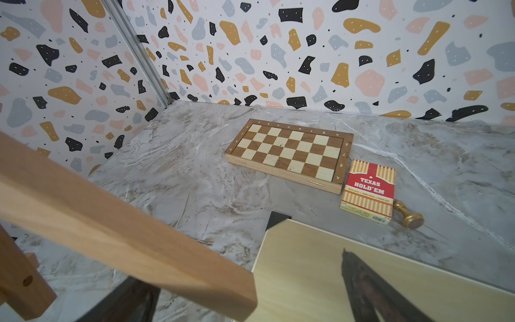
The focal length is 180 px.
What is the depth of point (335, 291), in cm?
22.6
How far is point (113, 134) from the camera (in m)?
0.60
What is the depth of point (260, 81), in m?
0.52
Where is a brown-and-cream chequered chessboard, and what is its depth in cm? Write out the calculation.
Pixel: (303, 154)
Endpoints: (236, 136), (347, 164)
Size in pixels = √((347 - 236)² + (164 - 136)²) = 114 px
Real size ≈ 23.6 cm
Depth = focal length · real size / size in pixels = 180 · 23.6 / 114 = 37.3 cm
